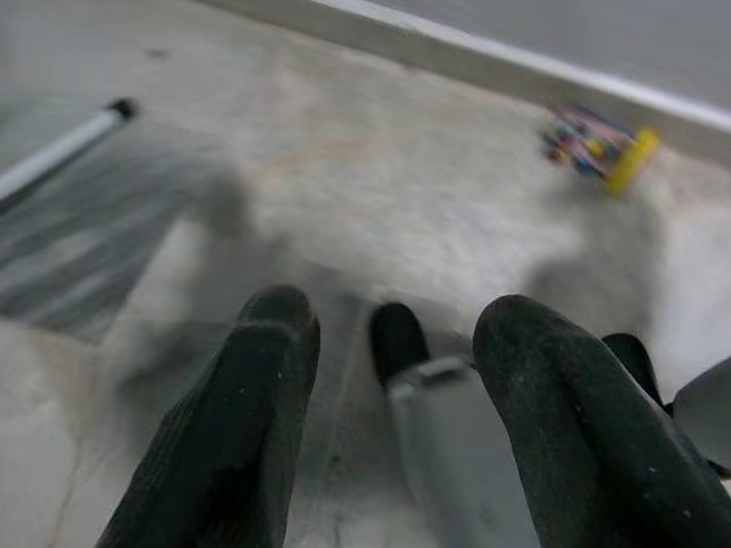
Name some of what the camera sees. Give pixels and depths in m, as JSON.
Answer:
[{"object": "floor", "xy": [334, 223], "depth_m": 0.639}]

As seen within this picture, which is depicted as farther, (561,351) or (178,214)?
(178,214)

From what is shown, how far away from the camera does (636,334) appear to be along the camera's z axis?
24.92 inches

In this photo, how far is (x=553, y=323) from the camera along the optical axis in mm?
81

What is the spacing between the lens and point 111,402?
62.9 cm

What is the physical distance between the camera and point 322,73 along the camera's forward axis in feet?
2.121

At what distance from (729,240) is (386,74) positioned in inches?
19.35

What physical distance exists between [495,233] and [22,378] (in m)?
0.634

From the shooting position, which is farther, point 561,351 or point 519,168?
point 519,168

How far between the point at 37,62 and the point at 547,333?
0.959 meters

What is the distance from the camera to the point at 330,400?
62.4cm

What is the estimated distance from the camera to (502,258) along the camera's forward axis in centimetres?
63.8

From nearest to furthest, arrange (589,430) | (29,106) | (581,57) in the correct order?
(589,430) → (581,57) → (29,106)

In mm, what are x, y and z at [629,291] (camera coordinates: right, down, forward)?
(338, 23, 635)

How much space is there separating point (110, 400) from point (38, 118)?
0.439m

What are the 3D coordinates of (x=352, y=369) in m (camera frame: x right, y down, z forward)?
(-0.016, 0.121, 0.628)

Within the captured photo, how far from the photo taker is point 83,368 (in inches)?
24.85

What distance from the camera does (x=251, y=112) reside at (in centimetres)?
65.0
